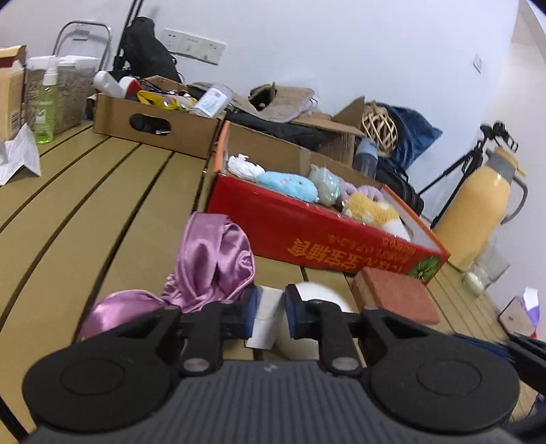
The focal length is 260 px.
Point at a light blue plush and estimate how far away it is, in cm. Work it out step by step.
Pixel: (294, 185)
Edges: (261, 174), (317, 193)
Size in the image = √((317 - 261)² + (193 - 174)²) = 59 px
Actual size ≈ 8.4 cm
Distance = focal length × actual size / size in the image = 260 × 8.4 / 59 = 37.0 cm
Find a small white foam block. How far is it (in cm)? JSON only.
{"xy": [270, 310], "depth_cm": 14.9}
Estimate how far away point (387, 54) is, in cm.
81.4
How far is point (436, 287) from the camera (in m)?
0.360
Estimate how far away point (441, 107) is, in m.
0.959
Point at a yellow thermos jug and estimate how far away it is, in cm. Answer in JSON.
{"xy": [476, 210], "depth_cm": 43.4}
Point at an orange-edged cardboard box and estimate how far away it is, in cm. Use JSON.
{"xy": [285, 229], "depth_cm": 22.9}
